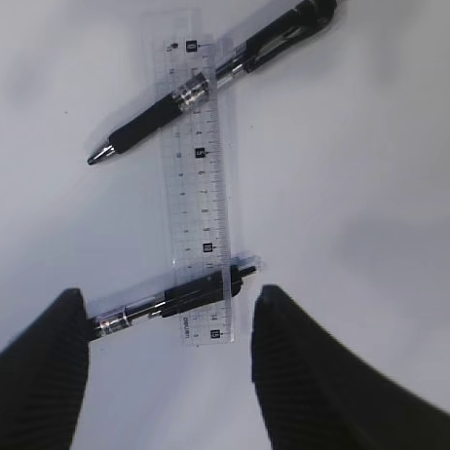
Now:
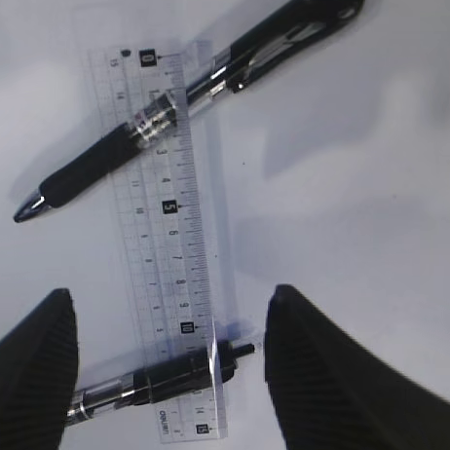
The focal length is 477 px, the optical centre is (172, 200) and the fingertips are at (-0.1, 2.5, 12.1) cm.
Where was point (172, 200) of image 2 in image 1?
[202, 147]
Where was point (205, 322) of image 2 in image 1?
[220, 245]
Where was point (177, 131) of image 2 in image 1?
[208, 98]
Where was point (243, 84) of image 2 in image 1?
[253, 67]
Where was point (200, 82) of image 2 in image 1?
[225, 64]
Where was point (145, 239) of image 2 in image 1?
[181, 178]
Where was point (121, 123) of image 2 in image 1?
[170, 91]
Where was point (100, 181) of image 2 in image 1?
[152, 134]
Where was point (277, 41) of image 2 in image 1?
[277, 38]
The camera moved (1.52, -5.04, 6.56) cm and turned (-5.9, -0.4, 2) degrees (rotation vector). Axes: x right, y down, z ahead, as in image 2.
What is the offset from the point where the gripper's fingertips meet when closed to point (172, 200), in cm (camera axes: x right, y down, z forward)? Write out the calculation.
Match in image 1: (202, 147)
Lens distortion: small
Corrected for the turn = (202, 147) rotated by (5.9, 0.4, -2) degrees = (203, 95)
Parallax in y = 95 − 200 = -105 px
Pixels from centre = 95 − 200 = -105 px
Depth = (focal length × move down − pixels from centre × move ahead) / parallax = (477 × (-5.04) − (-105) × 6.56) / (-105) = (-2404.08 − (-688.8)) / (-105) = -1715.28 / (-105) = 16.3 cm
Right of the camera = (x − centre x) × depth / focal length = (172 − 172) × 16.3 / 477 = 0.0 cm
Down from the camera = (y − centre y) × depth / focal length = (200 − 200) × 16.3 / 477 = 0.0 cm
From the fingertips = (right, down, depth) − fingertips = (0.0, 0.0, 16.3) − (-0.1, 2.5, 12.1) = (0.1, -2.5, 4.2) cm
Between the fingers? no
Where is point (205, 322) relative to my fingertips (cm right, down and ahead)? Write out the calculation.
Match in image 1: (220, 245)
Lens distortion: small
Corrected for the turn = (220, 245) rotated by (5.9, 0.4, -2) degrees = (224, 194)
Parallax in y = 194 − 322 = -128 px
Pixels from centre = 194 − 200 = -6 px
Depth = (focal length × move down − pixels from centre × move ahead) / parallax = (477 × (-5.04) − (-6) × 6.56) / (-128) = (-2404.08 − (-39.36)) / (-128) = -2364.72 / (-128) = 18.5 cm
Right of the camera = (x − centre x) × depth / focal length = (205 − 172) × 18.5 / 477 = 1.3 cm
Down from the camera = (y − centre y) × depth / focal length = (322 − 200) × 18.5 / 477 = 4.7 cm
From the fingertips = (right, down, depth) − fingertips = (1.3, 4.7, 18.5) − (-0.1, 2.5, 12.1) = (1.4, 2.2, 6.4) cm
Between the fingers? no
